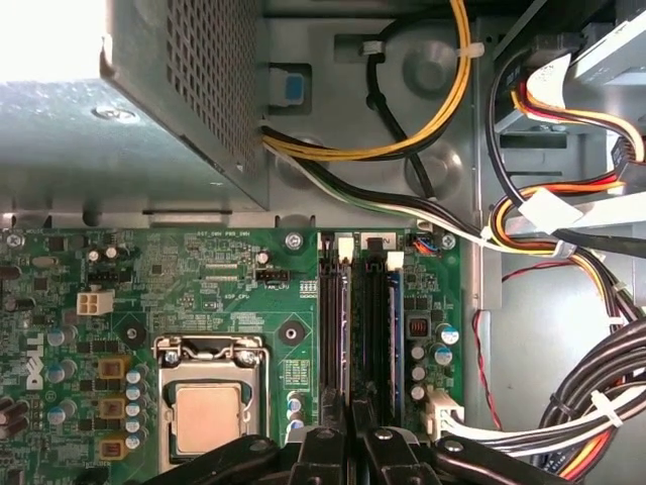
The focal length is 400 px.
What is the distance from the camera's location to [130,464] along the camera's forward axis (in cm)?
18.5

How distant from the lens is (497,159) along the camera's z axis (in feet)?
0.440

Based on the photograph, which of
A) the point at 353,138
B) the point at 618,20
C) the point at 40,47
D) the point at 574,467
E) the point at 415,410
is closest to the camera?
the point at 40,47

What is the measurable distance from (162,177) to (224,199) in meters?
0.045

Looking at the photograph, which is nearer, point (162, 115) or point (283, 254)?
point (162, 115)

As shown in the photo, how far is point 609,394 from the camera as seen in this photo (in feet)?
0.446

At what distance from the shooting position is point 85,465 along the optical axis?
0.185 metres

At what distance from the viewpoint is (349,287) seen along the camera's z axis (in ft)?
0.546

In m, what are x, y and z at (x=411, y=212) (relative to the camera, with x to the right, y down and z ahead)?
(0.041, -0.016, 0.185)

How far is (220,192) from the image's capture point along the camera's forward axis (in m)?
0.138

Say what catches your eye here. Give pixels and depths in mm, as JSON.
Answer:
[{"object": "processor socket", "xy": [207, 414], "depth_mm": 181}]

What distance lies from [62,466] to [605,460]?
271mm

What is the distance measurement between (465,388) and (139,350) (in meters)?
0.157

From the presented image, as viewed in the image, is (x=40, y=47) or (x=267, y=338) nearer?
(x=40, y=47)

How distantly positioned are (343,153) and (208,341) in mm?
105

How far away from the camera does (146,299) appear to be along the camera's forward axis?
0.616 feet

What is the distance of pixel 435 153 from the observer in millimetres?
200

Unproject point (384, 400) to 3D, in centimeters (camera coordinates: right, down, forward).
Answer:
(2.6, 6.5, 16.9)
